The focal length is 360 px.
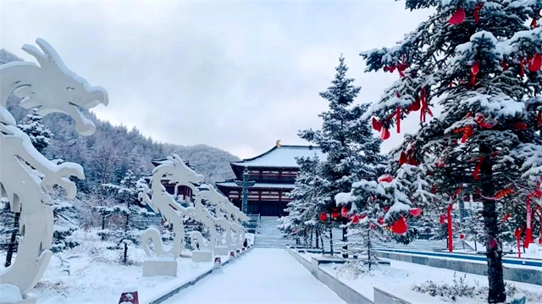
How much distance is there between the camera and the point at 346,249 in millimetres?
10914

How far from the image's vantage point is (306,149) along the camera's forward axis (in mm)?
46344

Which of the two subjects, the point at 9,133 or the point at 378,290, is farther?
the point at 378,290

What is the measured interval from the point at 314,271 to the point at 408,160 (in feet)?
21.2

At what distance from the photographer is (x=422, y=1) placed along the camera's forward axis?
5.03 meters

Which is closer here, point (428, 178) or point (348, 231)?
point (428, 178)

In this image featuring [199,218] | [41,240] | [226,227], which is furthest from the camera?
[226,227]

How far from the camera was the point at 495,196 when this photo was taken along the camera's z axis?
4.25 m

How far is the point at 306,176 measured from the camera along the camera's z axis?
13.2 metres

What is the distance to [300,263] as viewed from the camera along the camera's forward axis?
14.5 meters

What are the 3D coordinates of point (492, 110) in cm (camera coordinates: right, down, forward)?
(213, -40, 342)

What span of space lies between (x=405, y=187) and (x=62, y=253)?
14547 mm

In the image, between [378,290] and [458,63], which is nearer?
[458,63]

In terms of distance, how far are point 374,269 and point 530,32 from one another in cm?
841

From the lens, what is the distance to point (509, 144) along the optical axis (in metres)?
4.03

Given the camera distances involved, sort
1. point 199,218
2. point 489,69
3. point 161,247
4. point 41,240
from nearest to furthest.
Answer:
1. point 41,240
2. point 489,69
3. point 161,247
4. point 199,218

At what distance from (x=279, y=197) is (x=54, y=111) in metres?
36.9

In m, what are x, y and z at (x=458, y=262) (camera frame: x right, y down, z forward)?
(5.72, 3.38, 10.86)

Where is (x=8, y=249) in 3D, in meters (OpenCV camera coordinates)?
(-6.02, 2.23, 8.15)

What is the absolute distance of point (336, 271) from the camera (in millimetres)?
8977

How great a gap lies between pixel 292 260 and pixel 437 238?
589 inches

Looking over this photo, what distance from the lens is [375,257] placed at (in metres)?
10.9

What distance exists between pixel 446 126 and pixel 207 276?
710 centimetres
